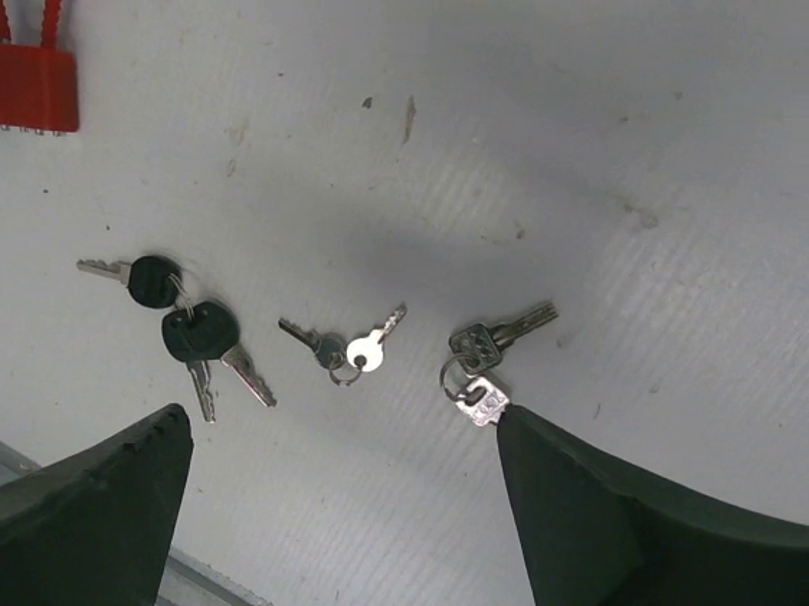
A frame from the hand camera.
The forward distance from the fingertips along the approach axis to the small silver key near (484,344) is 5.4 cm.
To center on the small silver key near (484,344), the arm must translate right.
